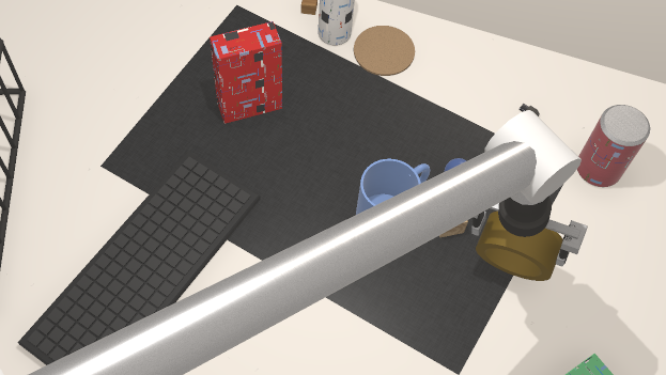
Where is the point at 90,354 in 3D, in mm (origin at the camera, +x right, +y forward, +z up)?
(-169, 615, -116)

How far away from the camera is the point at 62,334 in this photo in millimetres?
1146

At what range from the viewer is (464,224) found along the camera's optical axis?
1.240 metres

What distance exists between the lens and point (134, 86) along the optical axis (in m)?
1.359

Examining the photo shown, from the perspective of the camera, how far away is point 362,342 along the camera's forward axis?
1.180 metres

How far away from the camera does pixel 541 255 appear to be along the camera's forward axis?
1131 mm

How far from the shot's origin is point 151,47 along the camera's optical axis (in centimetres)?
139.6

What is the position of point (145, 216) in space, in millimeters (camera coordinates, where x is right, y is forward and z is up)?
(-261, 1235, -40)

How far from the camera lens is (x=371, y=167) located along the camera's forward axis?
3.926 ft

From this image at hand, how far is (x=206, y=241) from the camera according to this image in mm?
1223

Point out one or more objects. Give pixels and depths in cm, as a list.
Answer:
- can (613, 145): 121.6 cm
- coaster (384, 50): 140.7 cm
